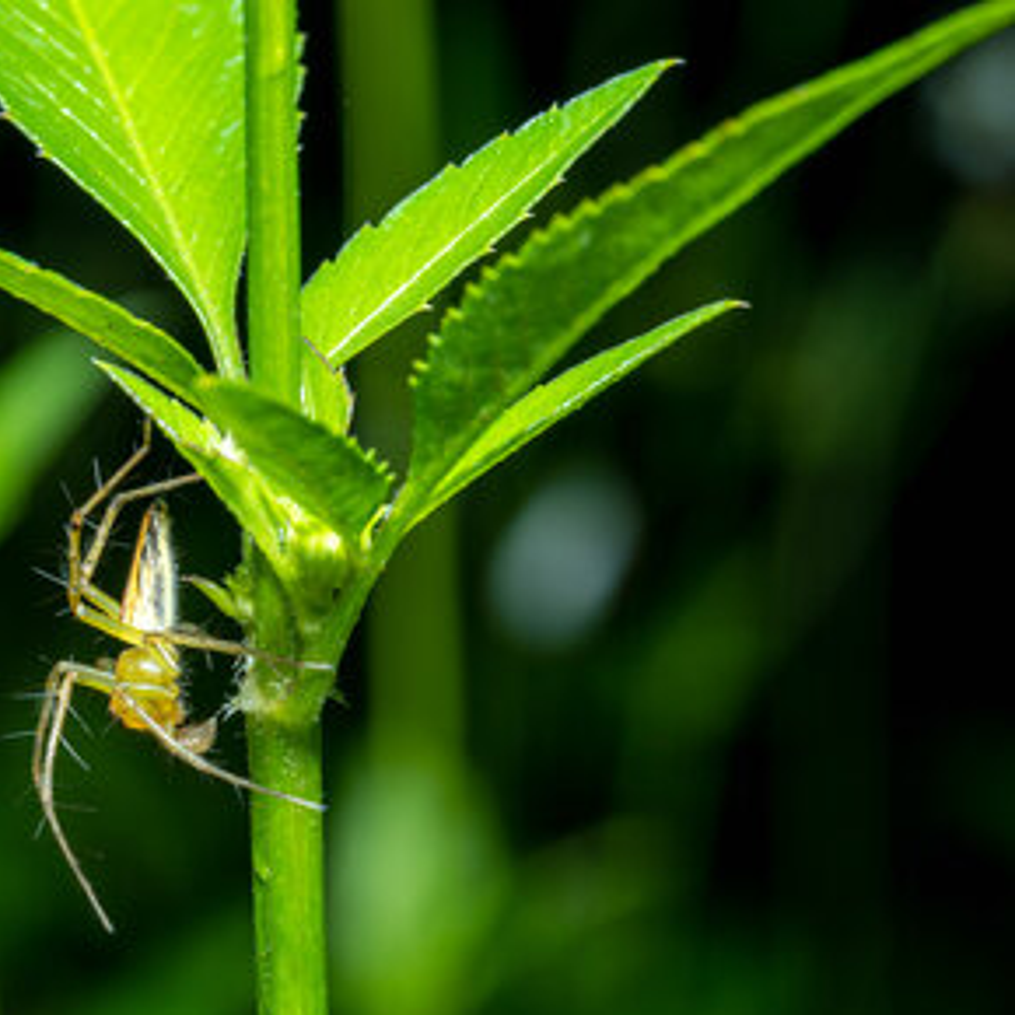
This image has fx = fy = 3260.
Find which of the green leaf at (15, 278) and the surface at (827, 432) lies farther from the camera. The surface at (827, 432).
Depth estimate for the spider at (141, 656), please. Measure in cm. A rough figure will do. Write numbers in words. Fifteen centimetres.
Say the depth of the surface at (113, 82). Measure in cm. A rough figure will do. Write numbers in words. Twelve centimetres.
The surface at (876, 358) and the surface at (278, 85): which is further from the camera? The surface at (876, 358).
how far is it the green leaf at (15, 278) to the spider at (141, 656)
Measure in cm. A rough figure will do. Write numbers in words. Three centimetres.
Measure the surface at (827, 432) to the surface at (278, 85), straight line. Measure in cm. A rough figure will do. Write numbers in words. Twenty-four centimetres.
